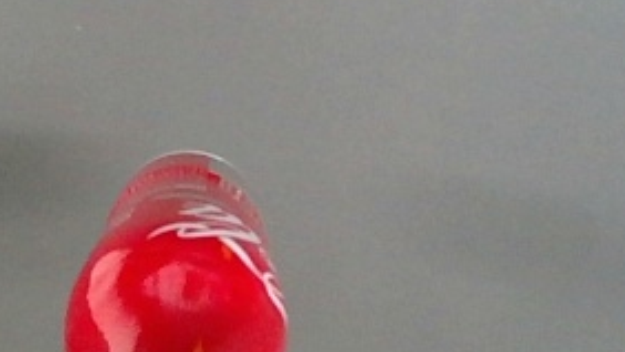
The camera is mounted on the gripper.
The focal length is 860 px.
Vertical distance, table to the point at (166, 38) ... 0.0 cm
